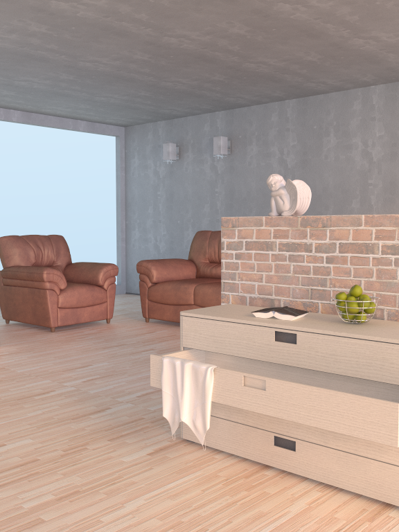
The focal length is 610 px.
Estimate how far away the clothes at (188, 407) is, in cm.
255.7
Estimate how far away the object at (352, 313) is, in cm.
250.0
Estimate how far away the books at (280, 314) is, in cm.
268.0
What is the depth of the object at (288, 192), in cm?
306.9
